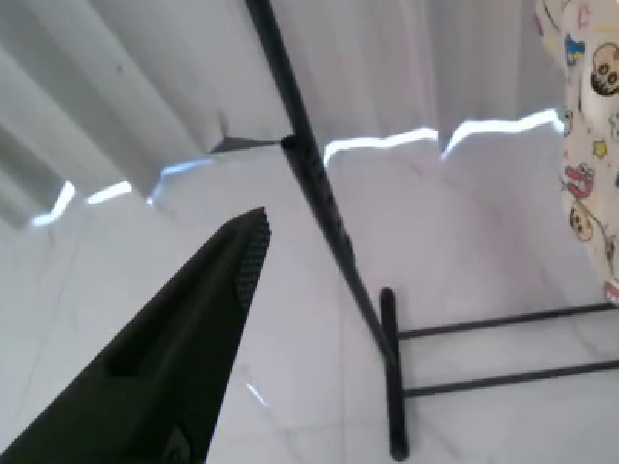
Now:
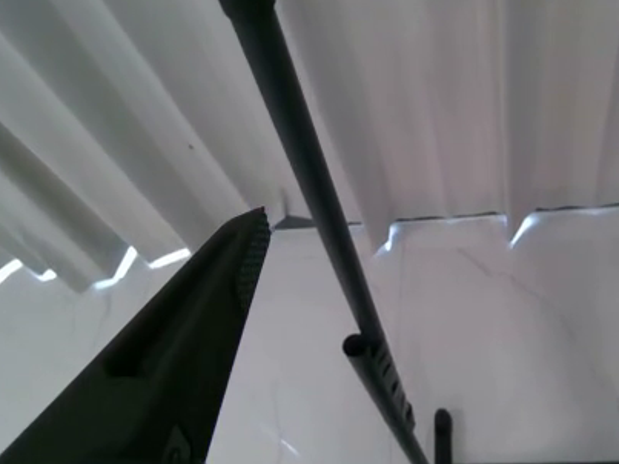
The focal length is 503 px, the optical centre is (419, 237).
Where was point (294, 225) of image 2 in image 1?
[233, 146]
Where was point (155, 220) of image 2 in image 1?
[92, 154]
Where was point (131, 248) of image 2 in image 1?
[68, 182]
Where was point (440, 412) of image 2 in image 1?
[385, 290]
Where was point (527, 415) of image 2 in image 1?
[463, 288]
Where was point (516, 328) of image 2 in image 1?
[450, 218]
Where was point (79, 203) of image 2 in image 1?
[8, 134]
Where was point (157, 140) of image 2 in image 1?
[85, 62]
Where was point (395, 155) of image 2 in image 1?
[325, 68]
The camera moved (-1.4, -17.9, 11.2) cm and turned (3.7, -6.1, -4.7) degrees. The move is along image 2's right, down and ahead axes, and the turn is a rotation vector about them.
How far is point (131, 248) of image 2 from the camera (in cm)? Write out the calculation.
Match in image 1: (68, 182)
Lens distortion: small
Without the rotation = (68, 182) rotated by (-3.7, 6.1, 4.7) degrees = (148, 193)
Parallax in y = 193 - 248 = -55 px
Pixels from centre = 193 - 237 = -44 px
Depth = (focal length * move down - pixels from centre * move ahead) / parallax = (503 * (-17.9) - (-44) * 11.2) / (-55) = (-9003.7 - (-492.8)) / (-55) = -8510.9 / (-55) = 154.7 cm
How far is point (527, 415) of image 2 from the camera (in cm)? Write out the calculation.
Match in image 1: (463, 288)
Lens distortion: small
Without the rotation = (463, 288) rotated by (-3.7, 6.1, 4.7) degrees = (512, 328)
Parallax in y = 328 - 415 = -87 px
Pixels from centre = 328 - 237 = 91 px
Depth = (focal length * move down - pixels from centre * move ahead) / parallax = (503 * (-17.9) - 91 * 11.2) / (-87) = (-9003.7 - 1019.2) / (-87) = -10022.9 / (-87) = 115.2 cm
